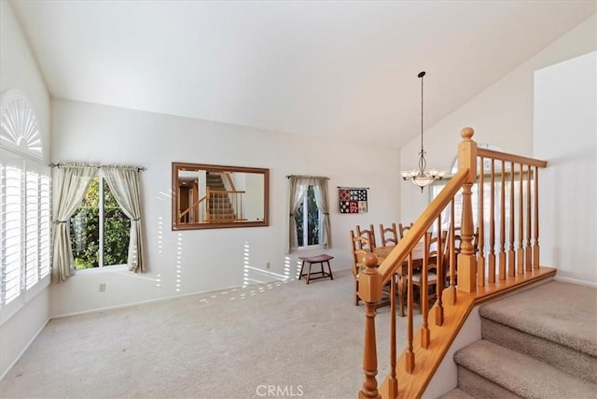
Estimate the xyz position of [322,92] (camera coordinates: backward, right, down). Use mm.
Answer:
(-4656, 381, -1717)

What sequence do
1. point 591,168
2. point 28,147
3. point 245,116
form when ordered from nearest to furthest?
1. point 591,168
2. point 28,147
3. point 245,116

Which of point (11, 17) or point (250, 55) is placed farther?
point (250, 55)

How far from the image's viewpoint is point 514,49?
480 cm

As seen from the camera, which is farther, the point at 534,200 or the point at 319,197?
the point at 319,197

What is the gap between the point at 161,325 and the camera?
349 cm

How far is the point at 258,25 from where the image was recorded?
130 inches

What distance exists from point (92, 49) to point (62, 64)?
18.5 inches

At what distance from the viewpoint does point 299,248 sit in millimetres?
5746

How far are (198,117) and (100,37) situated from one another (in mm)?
1677

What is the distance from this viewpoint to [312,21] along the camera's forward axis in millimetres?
3375

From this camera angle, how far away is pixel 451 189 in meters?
1.73

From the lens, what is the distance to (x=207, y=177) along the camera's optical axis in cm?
481

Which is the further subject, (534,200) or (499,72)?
(499,72)

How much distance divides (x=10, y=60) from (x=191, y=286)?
3438 mm

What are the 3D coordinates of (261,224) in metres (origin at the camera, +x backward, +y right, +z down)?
(-5.28, -0.67, 0.46)

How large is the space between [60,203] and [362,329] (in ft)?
13.3

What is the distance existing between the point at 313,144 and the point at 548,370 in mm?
4919

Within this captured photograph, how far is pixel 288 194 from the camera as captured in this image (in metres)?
5.53

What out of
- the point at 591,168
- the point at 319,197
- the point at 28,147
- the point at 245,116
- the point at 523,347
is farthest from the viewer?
the point at 319,197

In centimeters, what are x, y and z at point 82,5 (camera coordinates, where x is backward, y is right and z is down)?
(-280, -208, -187)

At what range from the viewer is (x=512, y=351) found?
1.67 metres

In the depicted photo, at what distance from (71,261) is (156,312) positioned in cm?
129
